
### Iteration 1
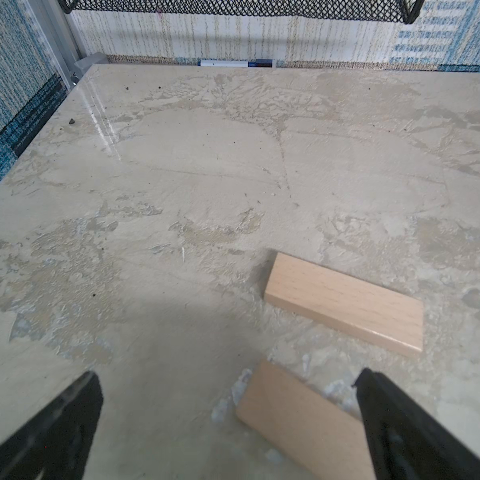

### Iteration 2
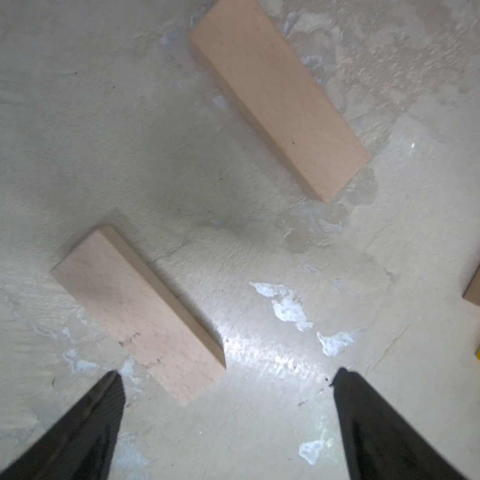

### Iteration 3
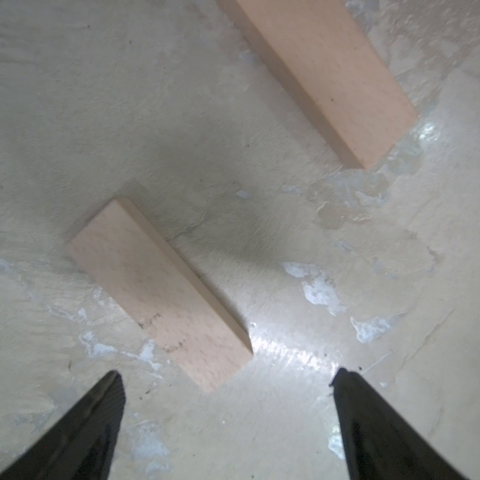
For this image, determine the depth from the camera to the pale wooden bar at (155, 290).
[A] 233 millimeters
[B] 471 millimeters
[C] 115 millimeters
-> C
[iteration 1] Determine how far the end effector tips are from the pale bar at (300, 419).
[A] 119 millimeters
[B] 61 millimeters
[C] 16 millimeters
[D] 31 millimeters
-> B
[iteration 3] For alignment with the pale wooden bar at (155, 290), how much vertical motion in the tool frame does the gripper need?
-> Up: 16 millimeters
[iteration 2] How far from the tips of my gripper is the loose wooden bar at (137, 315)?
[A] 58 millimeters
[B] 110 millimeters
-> A
